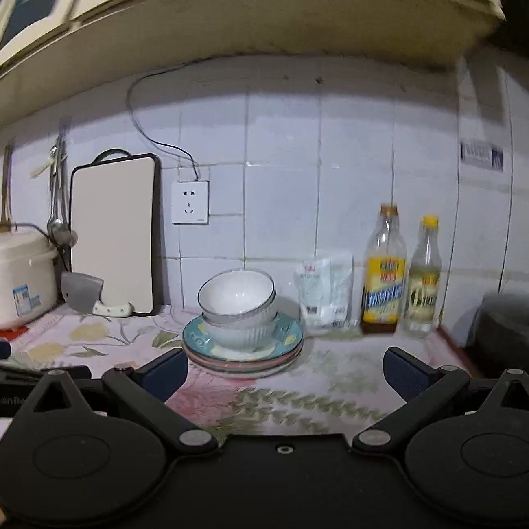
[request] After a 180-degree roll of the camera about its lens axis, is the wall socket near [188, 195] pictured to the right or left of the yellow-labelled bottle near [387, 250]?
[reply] Right.
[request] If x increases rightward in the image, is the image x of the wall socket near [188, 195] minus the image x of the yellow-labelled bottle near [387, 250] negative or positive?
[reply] Negative.
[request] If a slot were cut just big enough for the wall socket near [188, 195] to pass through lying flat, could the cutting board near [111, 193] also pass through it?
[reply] No.
